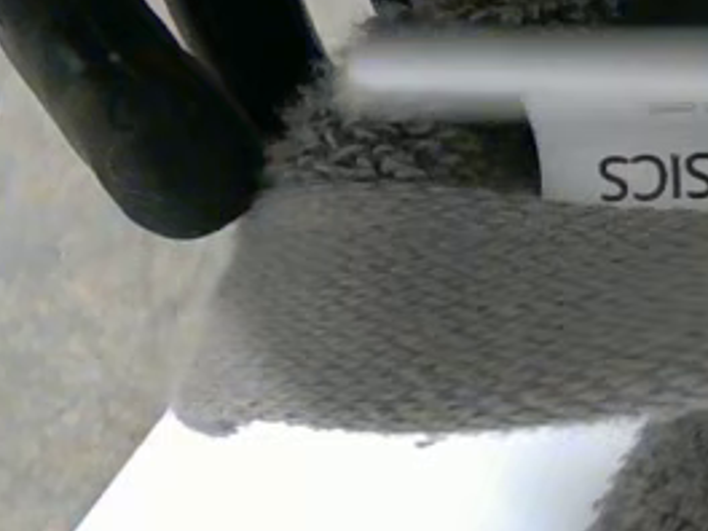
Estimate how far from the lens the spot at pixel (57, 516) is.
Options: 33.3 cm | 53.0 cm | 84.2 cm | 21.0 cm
53.0 cm
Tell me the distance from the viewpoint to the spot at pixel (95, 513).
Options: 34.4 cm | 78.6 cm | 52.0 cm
52.0 cm
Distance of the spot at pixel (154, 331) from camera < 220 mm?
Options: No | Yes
No
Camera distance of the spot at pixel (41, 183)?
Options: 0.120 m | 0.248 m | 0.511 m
0.511 m
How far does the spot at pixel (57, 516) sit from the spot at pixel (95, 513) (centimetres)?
2.3 cm.
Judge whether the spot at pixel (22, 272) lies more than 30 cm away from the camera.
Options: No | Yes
Yes
